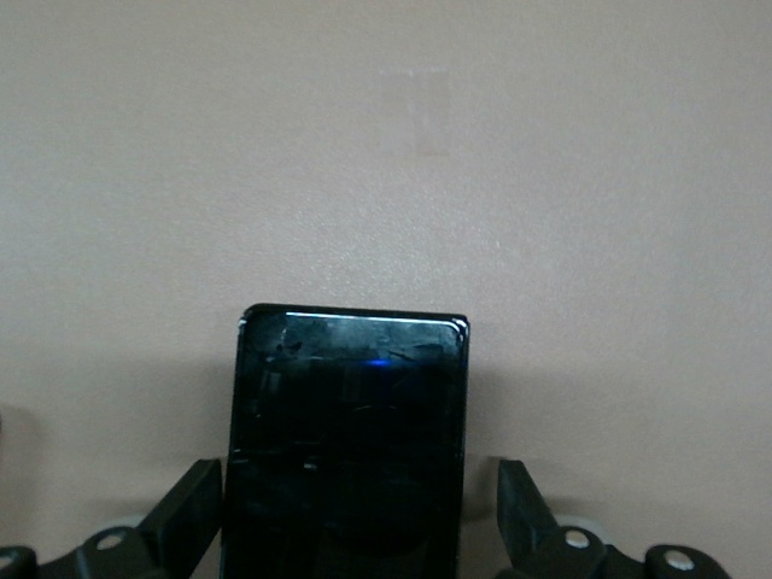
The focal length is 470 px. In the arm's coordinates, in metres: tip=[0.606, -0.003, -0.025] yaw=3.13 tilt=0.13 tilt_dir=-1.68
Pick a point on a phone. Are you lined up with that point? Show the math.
Phone: pixel (344, 479)
Spot straight below the gripper: (360, 471)
Offset right in the image ≈ -0.002 m
Offset up in the image ≈ 0.008 m
Image right, in the arm's axes = (cos(yaw), sin(yaw)) = (cos(3.13), sin(3.13)) = (-1.000, 0.012)
Image up, in the arm's axes = (-sin(yaw), cos(yaw)) = (-0.012, -1.000)
Move = offset right * image right + offset up * image up = -0.002 * (-1.000, 0.012) + 0.008 * (-0.012, -1.000) = (0.002, -0.008) m
New position = tip + move = (0.606, -0.003) + (0.002, -0.008) = (0.608, -0.011) m
Length of the move = sqrt(0.002^2 + (-0.008)^2) = 0.008 m
Lined up (within 0.02 m)? 0.008 < 0.02, so yes
